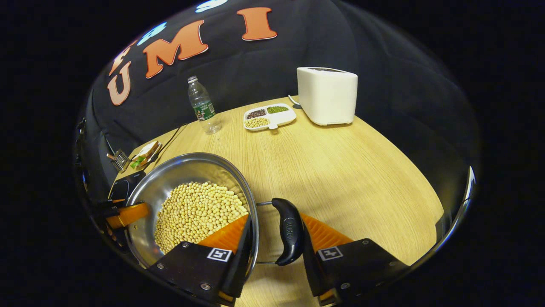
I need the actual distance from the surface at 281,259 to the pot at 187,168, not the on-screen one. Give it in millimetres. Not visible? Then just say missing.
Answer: 206mm
